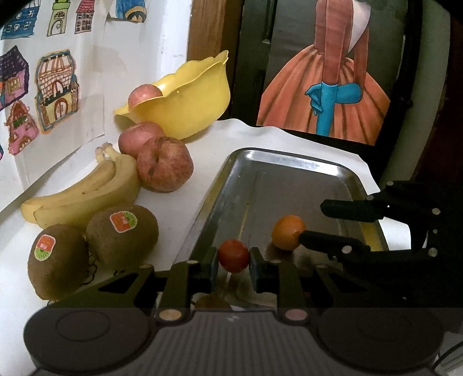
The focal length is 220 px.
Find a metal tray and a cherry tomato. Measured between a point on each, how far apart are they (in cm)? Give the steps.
Metal tray: pixel (261, 186), depth ≈ 27.3 cm
Cherry tomato: pixel (233, 253), depth ≈ 15.1 cm
Gap in the image plane ≈ 6.7 cm
Depth gap = 27.3 - 15.1 = 12.2 cm
Distance = √(gap in the image plane² + depth gap²) = √(6.7² + 12.2²) = 13.9 cm
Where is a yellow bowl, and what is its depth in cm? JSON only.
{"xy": [195, 98], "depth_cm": 26.7}
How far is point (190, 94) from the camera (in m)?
0.258
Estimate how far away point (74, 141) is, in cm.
23.8
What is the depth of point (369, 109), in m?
0.702
